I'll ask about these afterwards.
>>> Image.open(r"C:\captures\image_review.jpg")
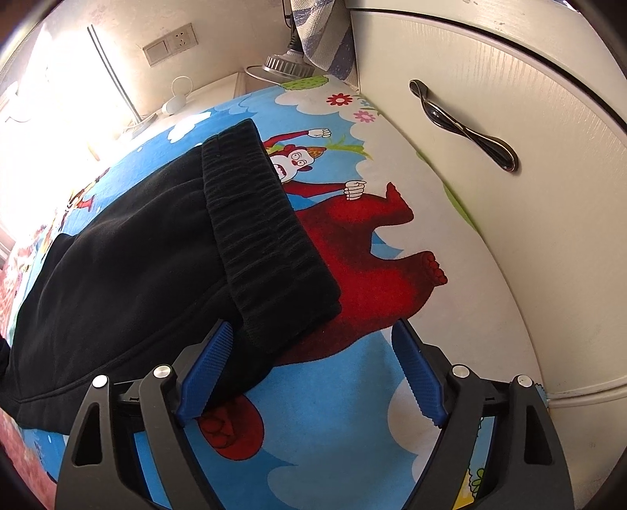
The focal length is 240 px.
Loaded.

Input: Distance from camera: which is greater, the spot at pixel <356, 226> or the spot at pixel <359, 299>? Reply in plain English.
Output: The spot at pixel <356, 226>, I'd say.
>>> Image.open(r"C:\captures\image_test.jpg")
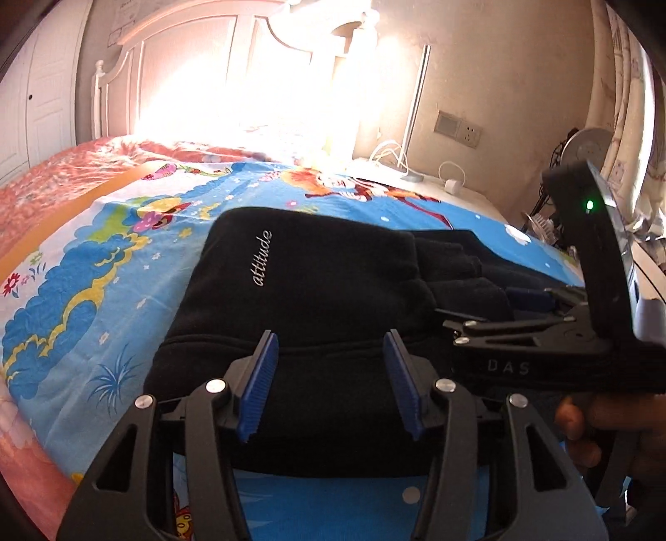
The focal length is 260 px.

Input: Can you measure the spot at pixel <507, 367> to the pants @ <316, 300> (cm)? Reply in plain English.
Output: Estimated: 12.6 cm.
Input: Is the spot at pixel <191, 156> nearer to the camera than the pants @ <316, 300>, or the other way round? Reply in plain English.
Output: The pants @ <316, 300> is closer to the camera.
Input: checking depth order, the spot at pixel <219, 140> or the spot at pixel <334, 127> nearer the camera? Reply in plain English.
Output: Closer: the spot at pixel <219, 140>
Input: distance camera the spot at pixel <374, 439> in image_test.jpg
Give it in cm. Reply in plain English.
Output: Roughly 11.9 cm.
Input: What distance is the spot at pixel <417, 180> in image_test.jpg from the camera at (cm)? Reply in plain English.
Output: It's 70.4 cm away.
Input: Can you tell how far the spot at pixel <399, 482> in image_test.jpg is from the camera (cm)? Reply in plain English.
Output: It's about 11.2 cm away.
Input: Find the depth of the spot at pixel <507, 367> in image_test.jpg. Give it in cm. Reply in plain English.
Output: It's roughly 8.9 cm from the lens.
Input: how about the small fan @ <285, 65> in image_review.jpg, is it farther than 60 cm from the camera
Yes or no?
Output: No.
